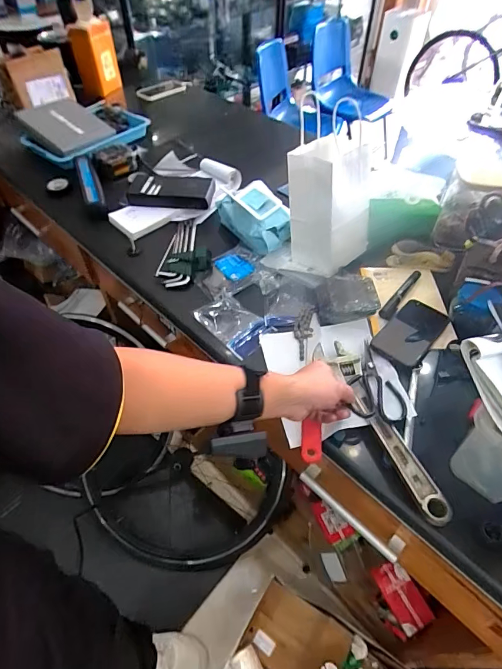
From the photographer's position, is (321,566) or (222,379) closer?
(222,379)

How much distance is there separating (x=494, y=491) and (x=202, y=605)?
1.043 meters

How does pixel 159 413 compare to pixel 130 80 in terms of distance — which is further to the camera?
pixel 130 80

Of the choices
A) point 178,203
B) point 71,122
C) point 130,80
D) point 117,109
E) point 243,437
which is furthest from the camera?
point 130,80

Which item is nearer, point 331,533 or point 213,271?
point 213,271

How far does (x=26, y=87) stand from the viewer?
1.245 m

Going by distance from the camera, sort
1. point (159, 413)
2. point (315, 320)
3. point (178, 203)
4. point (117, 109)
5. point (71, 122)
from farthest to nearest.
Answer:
1. point (117, 109)
2. point (71, 122)
3. point (178, 203)
4. point (315, 320)
5. point (159, 413)

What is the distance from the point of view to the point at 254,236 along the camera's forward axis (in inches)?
32.93

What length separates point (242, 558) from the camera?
1262mm

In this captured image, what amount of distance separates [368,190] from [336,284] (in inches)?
9.67

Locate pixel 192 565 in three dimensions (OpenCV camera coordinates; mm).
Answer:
(-184, 721, 1248)

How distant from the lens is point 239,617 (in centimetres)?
120.3

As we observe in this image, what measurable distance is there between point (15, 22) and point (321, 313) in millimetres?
1667

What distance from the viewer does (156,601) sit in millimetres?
1212

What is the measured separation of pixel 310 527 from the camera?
1.236 meters

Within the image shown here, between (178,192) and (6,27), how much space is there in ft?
4.045

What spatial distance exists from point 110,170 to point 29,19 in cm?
84.1

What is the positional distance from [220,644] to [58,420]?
126.2 cm

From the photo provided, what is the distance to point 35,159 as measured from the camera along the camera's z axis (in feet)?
3.850

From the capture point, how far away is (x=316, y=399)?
1.661ft

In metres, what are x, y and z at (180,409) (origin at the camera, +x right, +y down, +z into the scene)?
(-0.076, 0.081, 0.425)

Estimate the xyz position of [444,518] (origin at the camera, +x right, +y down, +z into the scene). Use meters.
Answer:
(0.237, 0.225, 0.492)

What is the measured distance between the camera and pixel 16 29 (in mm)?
1458
